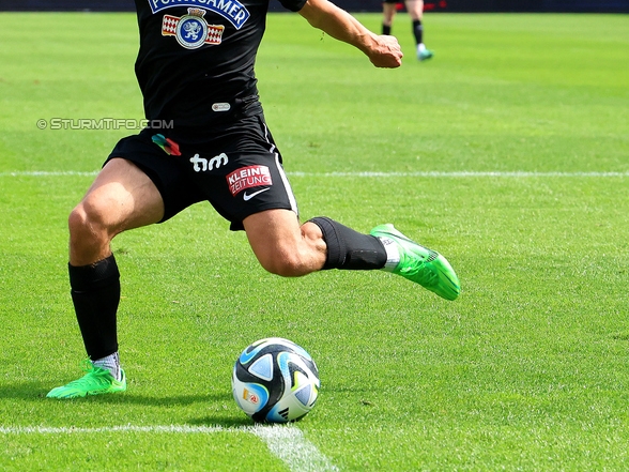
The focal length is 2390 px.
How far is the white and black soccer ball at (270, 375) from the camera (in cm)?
811.7
